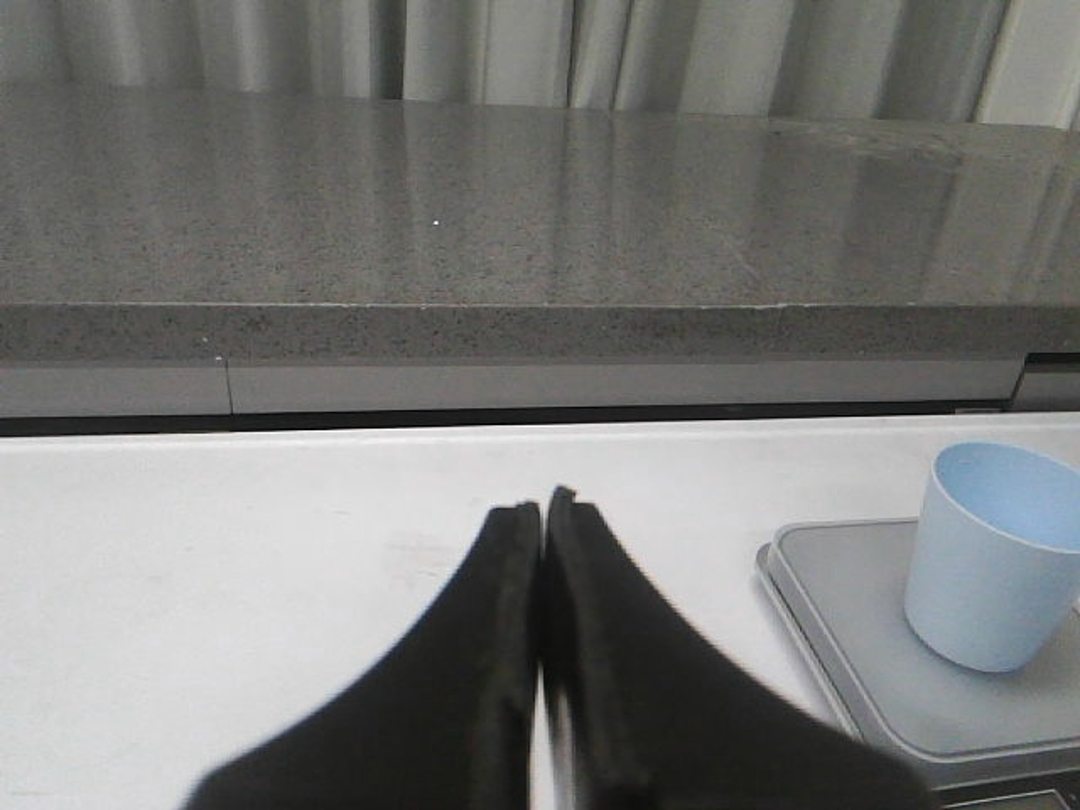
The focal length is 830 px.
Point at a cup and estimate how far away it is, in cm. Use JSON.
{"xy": [996, 561], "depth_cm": 33.8}
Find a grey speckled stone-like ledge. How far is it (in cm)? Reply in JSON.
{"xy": [181, 223], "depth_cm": 62.9}
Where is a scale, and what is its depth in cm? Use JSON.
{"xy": [991, 741], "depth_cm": 34.3}
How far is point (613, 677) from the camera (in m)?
0.07
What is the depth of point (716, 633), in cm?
43.4
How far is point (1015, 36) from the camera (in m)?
1.15
